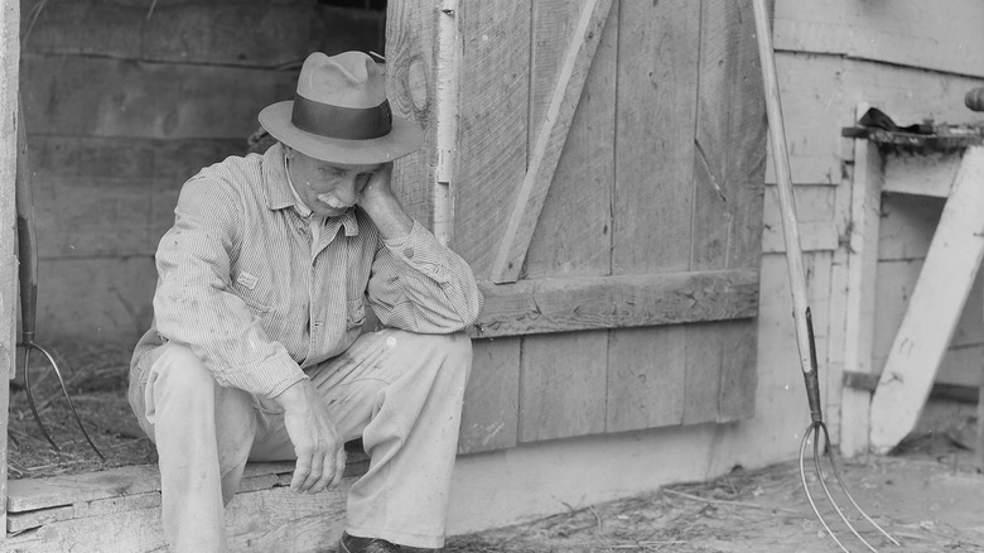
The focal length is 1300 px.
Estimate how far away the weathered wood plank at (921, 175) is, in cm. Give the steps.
Opposite edges: (883, 174), (956, 174)
Real span: about 26.6 cm
Span in the image = 956 - 883 = 73 px
Distance from the camera = focal length * real span / span in the image = 1300 * 26.6 / 73 = 473.7 cm
